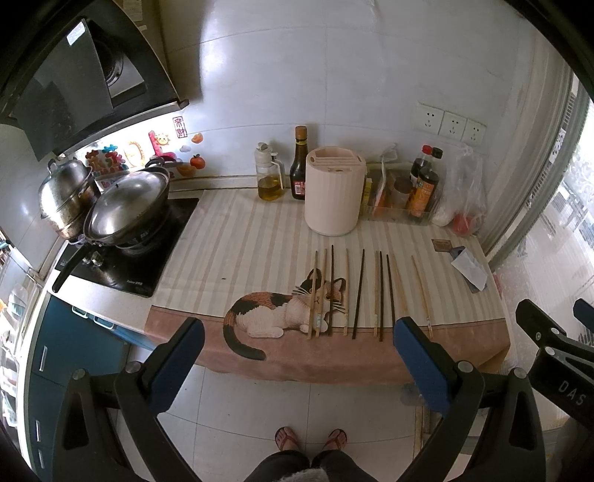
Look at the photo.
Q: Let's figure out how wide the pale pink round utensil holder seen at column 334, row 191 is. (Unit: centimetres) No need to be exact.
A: My estimate is 14 cm.
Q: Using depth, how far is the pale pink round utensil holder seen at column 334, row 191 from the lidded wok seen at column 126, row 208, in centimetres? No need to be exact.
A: About 58 cm, straight-line.
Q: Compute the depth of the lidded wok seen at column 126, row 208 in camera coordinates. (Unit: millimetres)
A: Roughly 514 mm.
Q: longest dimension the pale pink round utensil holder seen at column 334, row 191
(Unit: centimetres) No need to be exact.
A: Probably 24 cm.
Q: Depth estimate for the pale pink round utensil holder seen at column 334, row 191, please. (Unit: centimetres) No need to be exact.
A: 51 cm from the camera.
